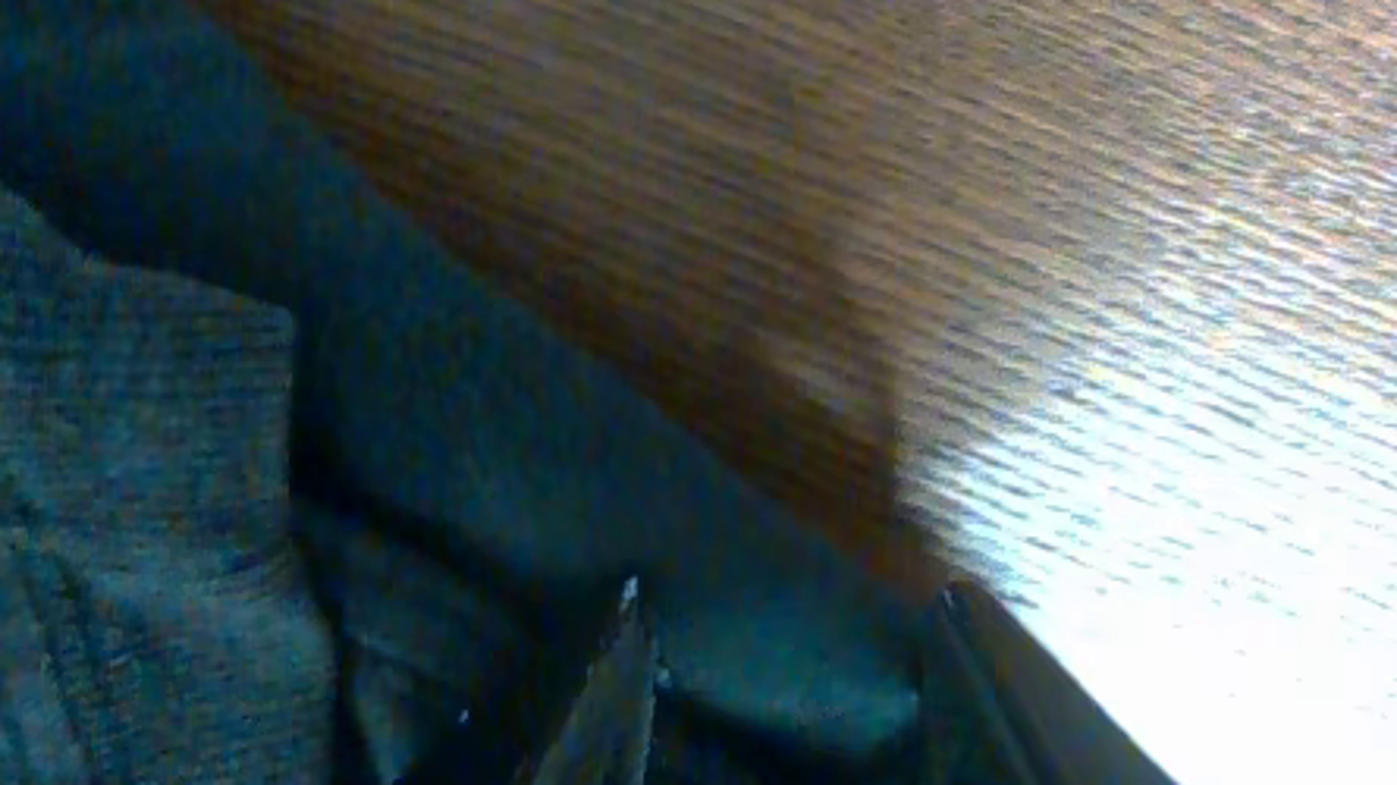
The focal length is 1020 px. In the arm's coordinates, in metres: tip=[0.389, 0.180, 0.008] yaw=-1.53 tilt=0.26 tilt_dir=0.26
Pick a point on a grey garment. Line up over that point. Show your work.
Grey garment: at (64, 651)
Where the gripper would land: (785, 608)
Error right in the image ≈ -0.069 m
Error up in the image ≈ -0.004 m
Image right, in the arm's axes = (cos(yaw), sin(yaw)) = (cos(-1.53), sin(-1.53)) = (0.041, -0.999)
Image up, in the arm's axes = (-sin(yaw), cos(yaw)) = (0.999, 0.041)
Move = error right × image right + error up × image up = -0.069 × (0.041, -0.999) + (-0.004) × (0.999, 0.041) = (-0.007, 0.069) m
Goal = tip + move = (0.389, 0.180) + (-0.007, 0.069) = (0.382, 0.249) m
Length of the move = √((-0.007)² + 0.069²) = 0.069 m
Lined up before moving (within 0.02 m)? 0.069 ≥ 0.02, so no
